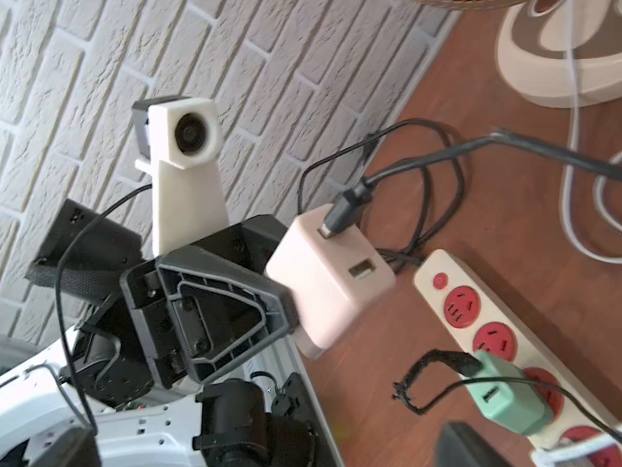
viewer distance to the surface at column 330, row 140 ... 27.1 in
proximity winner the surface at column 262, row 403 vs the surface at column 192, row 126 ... the surface at column 192, row 126
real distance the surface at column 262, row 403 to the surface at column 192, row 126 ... 13.6 in
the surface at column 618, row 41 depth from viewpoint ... 13.9 in
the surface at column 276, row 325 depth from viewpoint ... 7.4 in
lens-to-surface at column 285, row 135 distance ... 26.0 in
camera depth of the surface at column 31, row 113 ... 21.0 in
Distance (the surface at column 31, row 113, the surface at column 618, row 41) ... 26.5 in
